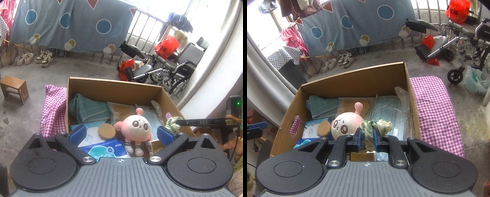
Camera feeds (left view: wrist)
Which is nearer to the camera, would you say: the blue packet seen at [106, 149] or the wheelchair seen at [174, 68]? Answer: blue packet
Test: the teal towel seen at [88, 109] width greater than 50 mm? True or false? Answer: True
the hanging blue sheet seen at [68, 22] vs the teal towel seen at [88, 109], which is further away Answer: hanging blue sheet
